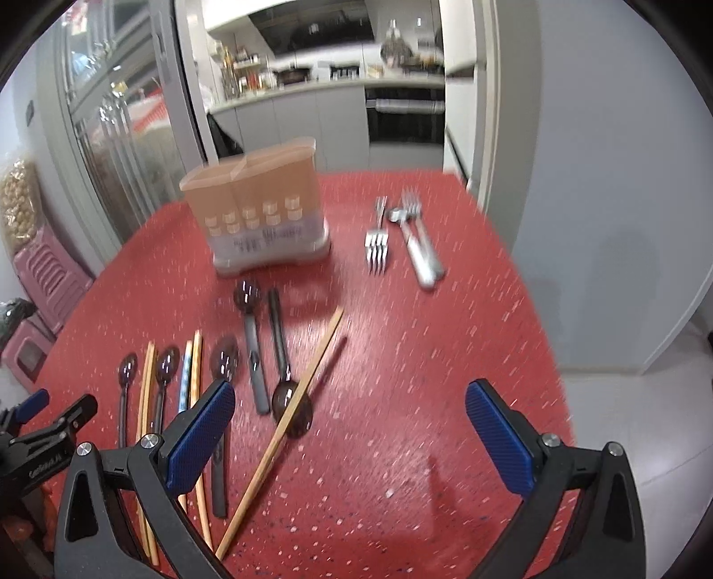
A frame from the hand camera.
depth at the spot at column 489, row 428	8 cm
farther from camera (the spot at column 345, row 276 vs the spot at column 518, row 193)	the spot at column 518, row 193
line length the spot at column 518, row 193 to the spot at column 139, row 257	71 cm
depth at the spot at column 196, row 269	36 cm
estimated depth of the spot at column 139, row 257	43 cm
